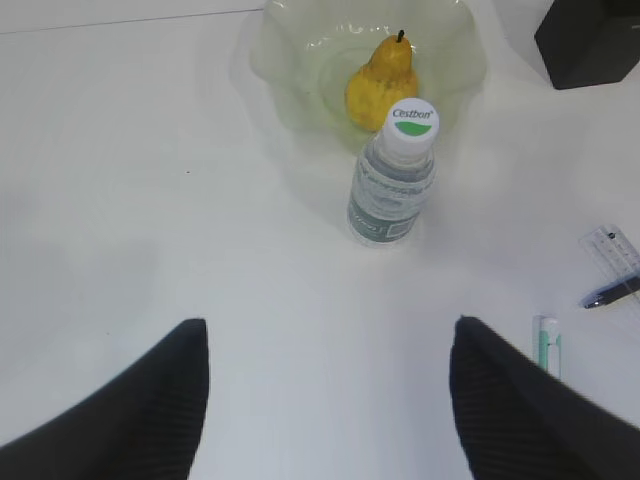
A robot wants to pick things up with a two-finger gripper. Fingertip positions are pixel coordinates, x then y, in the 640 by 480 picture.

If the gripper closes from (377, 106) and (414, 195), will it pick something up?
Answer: Yes

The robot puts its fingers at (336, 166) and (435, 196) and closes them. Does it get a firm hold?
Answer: No

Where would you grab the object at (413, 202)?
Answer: [[356, 141], [444, 166]]

